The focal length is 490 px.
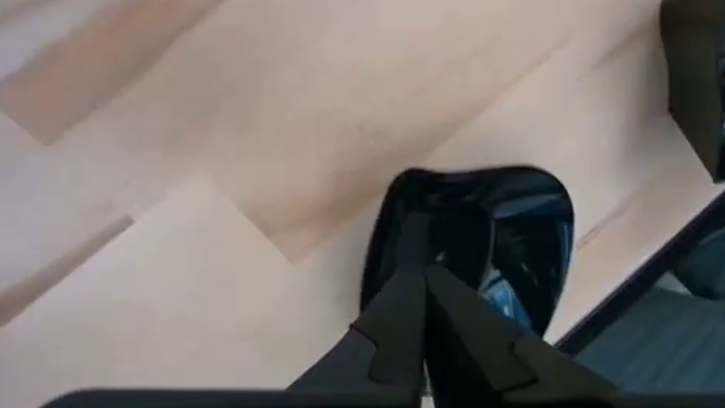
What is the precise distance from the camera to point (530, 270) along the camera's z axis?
0.183m

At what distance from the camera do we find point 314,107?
5.68 inches

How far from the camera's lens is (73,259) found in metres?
0.136

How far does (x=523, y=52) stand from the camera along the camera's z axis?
0.166 m

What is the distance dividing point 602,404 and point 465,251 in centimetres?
12.4

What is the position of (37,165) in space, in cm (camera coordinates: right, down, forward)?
(-7.9, -0.9, 12.2)

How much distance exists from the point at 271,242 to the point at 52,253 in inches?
2.32

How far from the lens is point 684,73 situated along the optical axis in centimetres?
19.0

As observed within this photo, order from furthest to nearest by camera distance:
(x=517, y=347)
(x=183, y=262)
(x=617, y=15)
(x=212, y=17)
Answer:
1. (x=617, y=15)
2. (x=183, y=262)
3. (x=212, y=17)
4. (x=517, y=347)

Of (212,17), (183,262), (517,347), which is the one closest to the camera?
(517,347)

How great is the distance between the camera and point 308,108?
0.144 meters

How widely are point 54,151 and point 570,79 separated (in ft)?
0.545

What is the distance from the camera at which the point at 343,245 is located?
17.0 centimetres

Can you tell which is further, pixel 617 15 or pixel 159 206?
pixel 617 15

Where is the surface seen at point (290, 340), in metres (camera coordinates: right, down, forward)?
(-0.026, 0.049, 0.179)

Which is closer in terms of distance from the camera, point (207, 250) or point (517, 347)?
point (517, 347)

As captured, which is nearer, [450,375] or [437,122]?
[450,375]

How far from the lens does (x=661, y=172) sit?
0.749 ft

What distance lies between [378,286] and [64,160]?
10.1 centimetres

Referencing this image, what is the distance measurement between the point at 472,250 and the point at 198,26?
104 millimetres

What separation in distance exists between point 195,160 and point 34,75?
0.041 meters

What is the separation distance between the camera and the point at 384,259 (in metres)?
0.168

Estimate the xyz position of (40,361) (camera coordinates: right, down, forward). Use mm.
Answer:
(-92, 45, 144)
